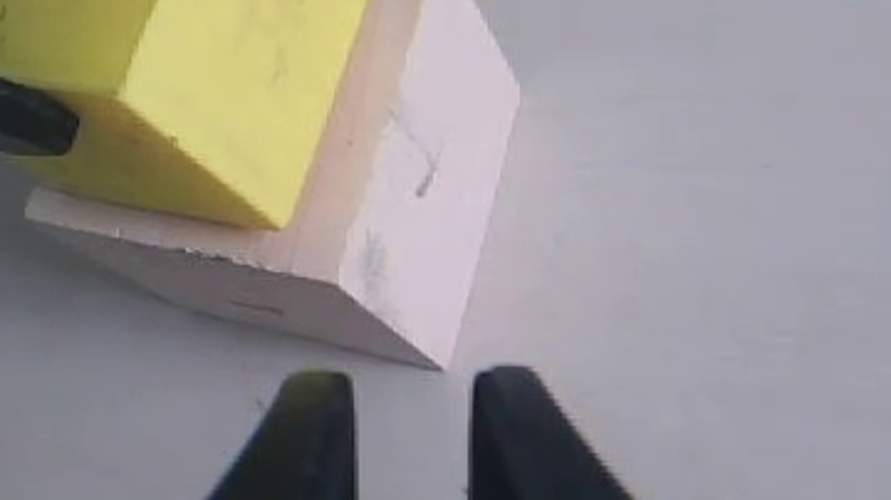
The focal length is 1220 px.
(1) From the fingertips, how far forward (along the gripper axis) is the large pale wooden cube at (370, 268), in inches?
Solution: around 5.2 inches
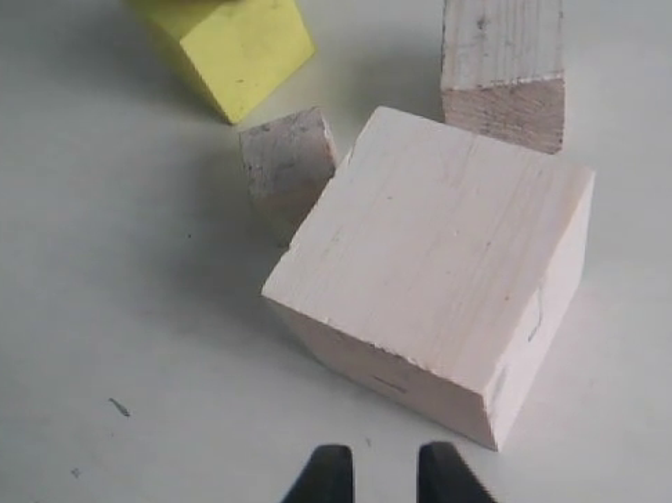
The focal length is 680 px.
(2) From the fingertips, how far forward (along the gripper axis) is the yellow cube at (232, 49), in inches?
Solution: around 10.0 inches
